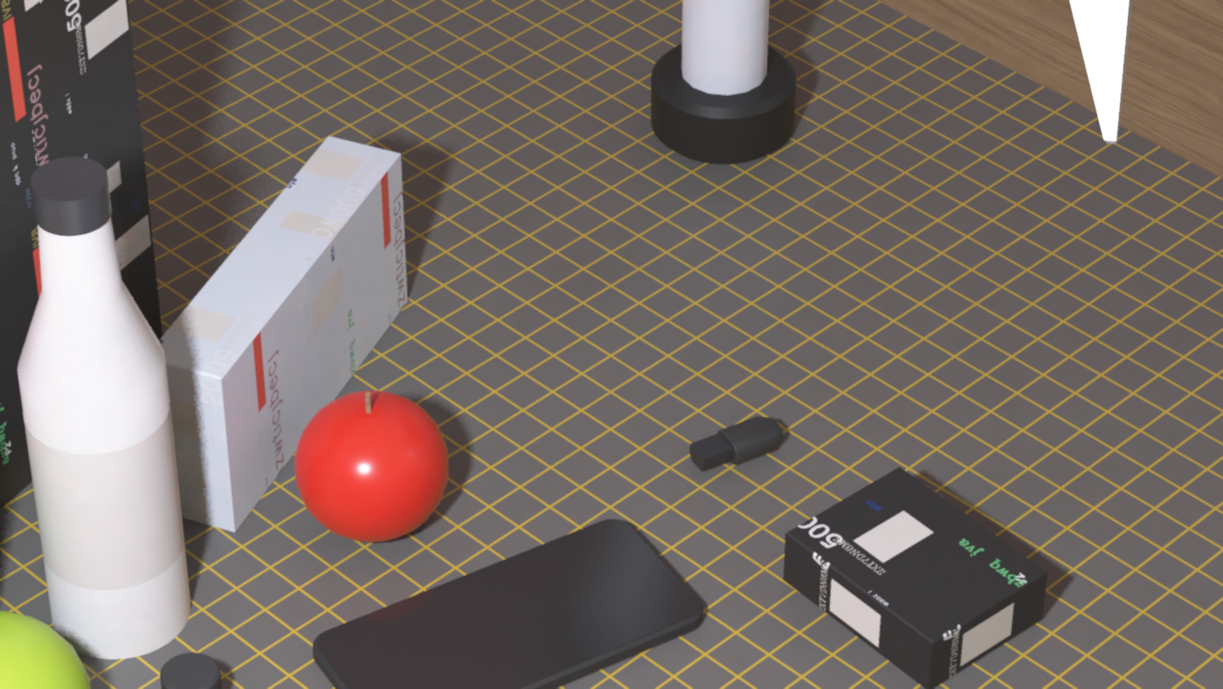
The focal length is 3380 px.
Looking through the camera, the bottle at column 100, row 432 is about 1.4 meters away.
Measured point to point, the bottle at column 100, row 432 and the phone at column 520, row 619 are 0.2 meters apart.
Taking the surface at column 110, row 455 as the reference, the surface at column 749, row 10 is farther away by 0.3 meters.
